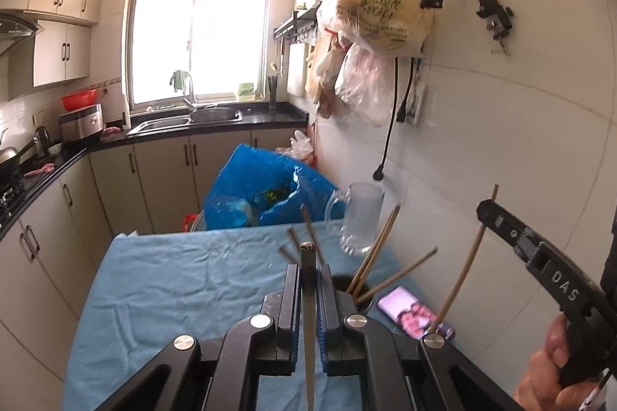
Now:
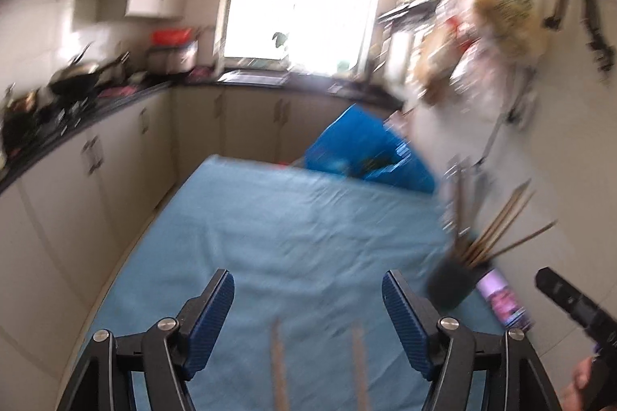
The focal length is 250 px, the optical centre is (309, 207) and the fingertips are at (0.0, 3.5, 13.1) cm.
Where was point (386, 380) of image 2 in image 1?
out of view
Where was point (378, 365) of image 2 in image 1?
[274, 408]
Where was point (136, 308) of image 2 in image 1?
[85, 388]
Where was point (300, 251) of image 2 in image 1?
[194, 316]
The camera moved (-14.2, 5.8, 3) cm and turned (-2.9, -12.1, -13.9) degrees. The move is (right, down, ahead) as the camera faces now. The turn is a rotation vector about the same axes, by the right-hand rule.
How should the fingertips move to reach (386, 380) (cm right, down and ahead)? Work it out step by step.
Match in image 1: out of view, so can't triangulate
Depth: about 23.8 cm
Right of the camera: about 9.4 cm
Down from the camera: about 20.9 cm
Offset = (right, down, depth) - fingertips = (9.4, 20.9, 23.8) - (0.0, 3.5, 13.1) = (9.4, 17.4, 10.7) cm
Between the fingers? no
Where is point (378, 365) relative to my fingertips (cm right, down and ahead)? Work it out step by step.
Match in image 1: (274, 408)
Lens distortion: too large to triangulate
Depth: about 25.4 cm
Right of the camera: about 8.5 cm
Down from the camera: about 19.4 cm
Offset = (right, down, depth) - fingertips = (8.5, 19.4, 25.4) - (0.0, 3.5, 13.1) = (8.5, 15.9, 12.3) cm
Between the fingers? no
